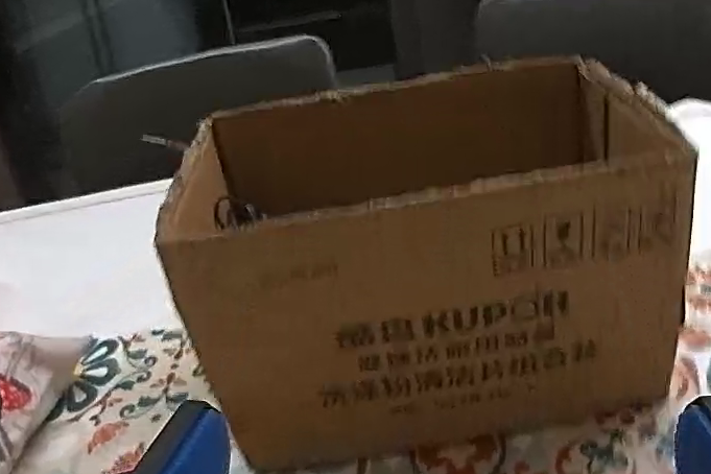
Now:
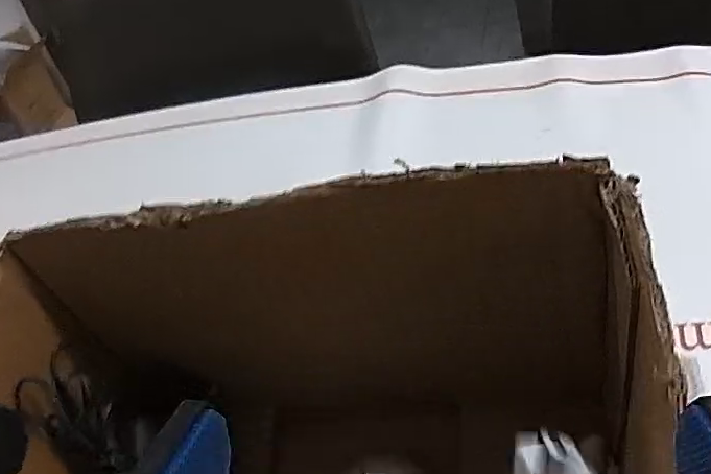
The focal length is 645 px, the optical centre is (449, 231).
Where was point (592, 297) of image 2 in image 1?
[574, 152]
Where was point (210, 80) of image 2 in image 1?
hidden
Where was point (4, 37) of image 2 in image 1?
out of view
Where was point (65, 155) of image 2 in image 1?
[89, 210]
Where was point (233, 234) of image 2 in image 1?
[385, 107]
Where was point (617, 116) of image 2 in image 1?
hidden
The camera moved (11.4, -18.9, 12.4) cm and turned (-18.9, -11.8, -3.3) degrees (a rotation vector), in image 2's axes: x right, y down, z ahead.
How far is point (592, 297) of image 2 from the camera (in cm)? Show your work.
In image 1: (574, 152)
Lens distortion: small
Corrected for the turn = (574, 152) rotated by (18.9, 11.8, 3.3) degrees = (755, -84)
Disparity in y = -84 - 297 = -381 px
Pixels from centre = -84 - 231 = -315 px
Depth = (focal length × move down - pixels from centre × move ahead) / disparity = (645 × (-18.9) - (-315) × 12.4) / (-381) = (-12190.5 - (-3906)) / (-381) = -8284.5 / (-381) = 21.7 cm
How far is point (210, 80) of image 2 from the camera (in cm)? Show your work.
In image 1: hidden, so can't triangulate
Estimated depth ≈ 58.9 cm
